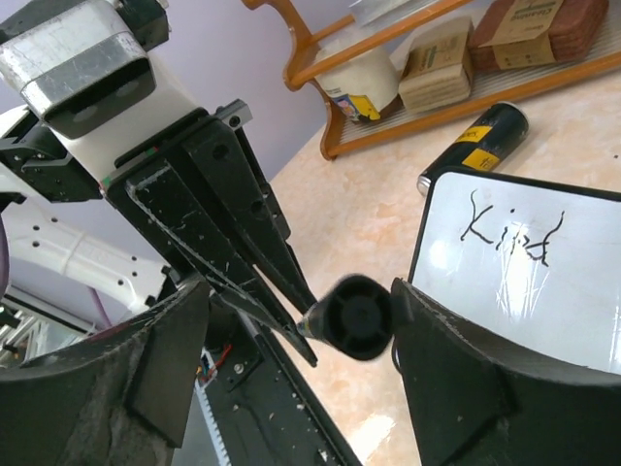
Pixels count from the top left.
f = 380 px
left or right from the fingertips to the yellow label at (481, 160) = right
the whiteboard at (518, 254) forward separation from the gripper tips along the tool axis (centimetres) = 9.0
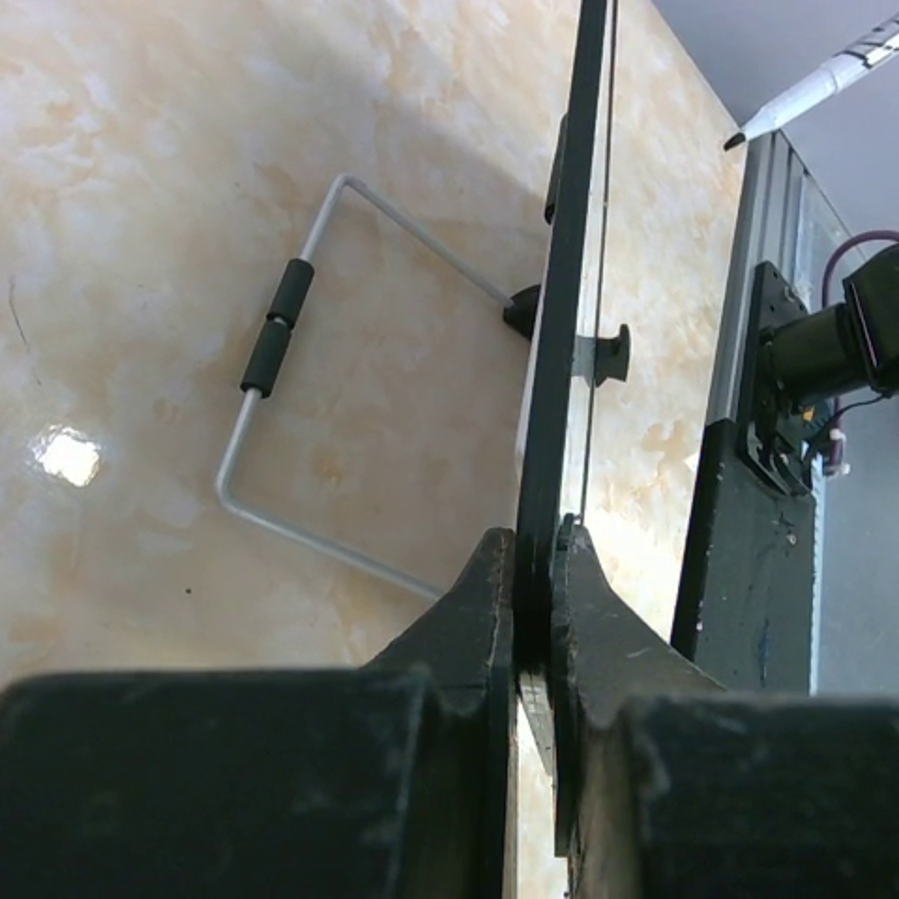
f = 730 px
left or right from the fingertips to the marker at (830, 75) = right
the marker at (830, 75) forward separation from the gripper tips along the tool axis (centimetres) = 14.1
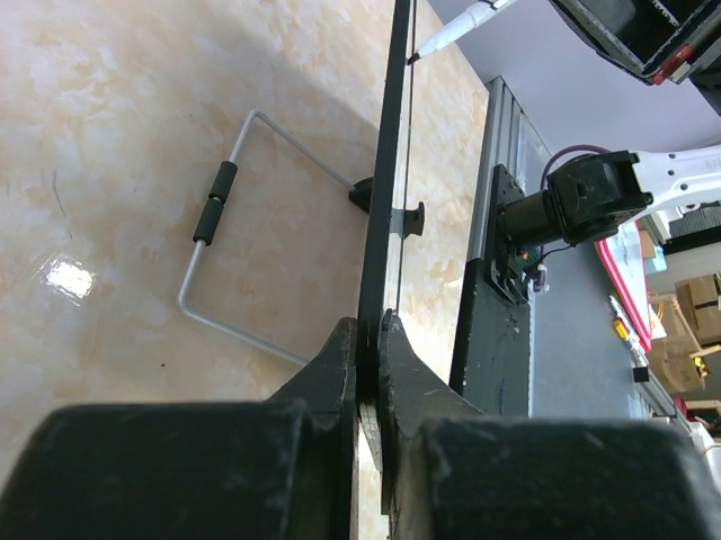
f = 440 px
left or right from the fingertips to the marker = right
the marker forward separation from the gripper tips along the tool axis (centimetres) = 13.9
